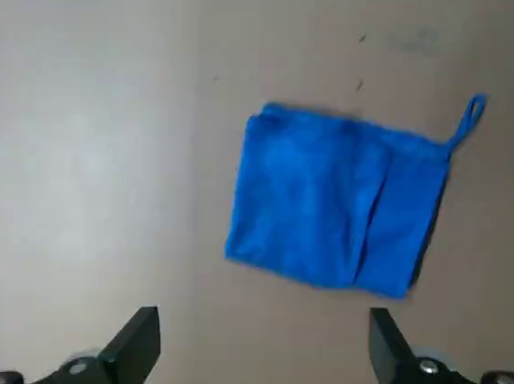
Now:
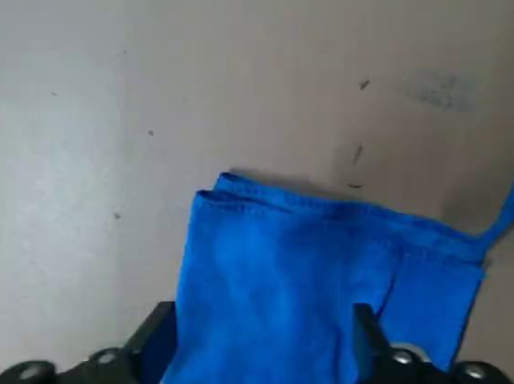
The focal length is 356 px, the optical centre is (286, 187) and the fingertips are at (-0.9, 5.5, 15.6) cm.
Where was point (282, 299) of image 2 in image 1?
[308, 190]
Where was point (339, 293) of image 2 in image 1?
[348, 186]
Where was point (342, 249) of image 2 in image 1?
[350, 153]
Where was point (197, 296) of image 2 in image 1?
[249, 191]
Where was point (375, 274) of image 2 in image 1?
[372, 172]
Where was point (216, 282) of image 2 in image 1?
[263, 180]
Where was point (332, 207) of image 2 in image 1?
[342, 124]
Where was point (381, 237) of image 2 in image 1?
[377, 145]
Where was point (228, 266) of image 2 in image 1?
[271, 168]
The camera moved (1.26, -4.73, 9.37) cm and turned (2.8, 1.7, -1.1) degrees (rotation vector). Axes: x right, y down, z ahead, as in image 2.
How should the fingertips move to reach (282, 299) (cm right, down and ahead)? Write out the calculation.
Same point in image 1: (308, 190)
Lens distortion: small
Corrected for the turn = (308, 190) rotated by (-2.8, -1.7, 1.1) degrees = (297, 208)
Shift in y = 208 - 299 = -91 px
Pixels from centre = 208 - 187 = 21 px
Depth = (focal length * move down - pixels from centre * move ahead) / shift = (356 * (-4.73) - 21 * 9.37) / (-91) = (-1683.88 - 196.77) / (-91) = -1880.65 / (-91) = 20.7 cm
Right of the camera = (x - centre x) * depth / focal length = (282 - 286) * 20.7 / 356 = -0.2 cm
Down from the camera = (y - centre y) * depth / focal length = (299 - 187) * 20.7 / 356 = 6.5 cm
From the fingertips = (right, down, depth) - fingertips = (-0.2, 6.5, 20.7) - (-0.9, 5.5, 15.6) = (0.7, 1.0, 5.1) cm
Between the fingers? no
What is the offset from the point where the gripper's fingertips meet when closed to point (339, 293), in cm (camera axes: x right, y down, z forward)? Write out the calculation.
Same point in image 1: (348, 186)
Lens distortion: small
Corrected for the turn = (348, 186) rotated by (-2.8, -1.7, 1.1) degrees = (337, 204)
Shift in y = 204 - 293 = -89 px
Pixels from centre = 204 - 187 = 17 px
Depth = (focal length * move down - pixels from centre * move ahead) / shift = (356 * (-4.73) - 17 * 9.37) / (-89) = (-1683.88 - 159.29) / (-89) = -1843.17 / (-89) = 20.7 cm
Right of the camera = (x - centre x) * depth / focal length = (339 - 286) * 20.7 / 356 = 3.1 cm
Down from the camera = (y - centre y) * depth / focal length = (293 - 187) * 20.7 / 356 = 6.2 cm
From the fingertips = (right, down, depth) - fingertips = (3.1, 6.2, 20.7) - (-0.9, 5.5, 15.6) = (4.0, 0.7, 5.1) cm
Between the fingers? no
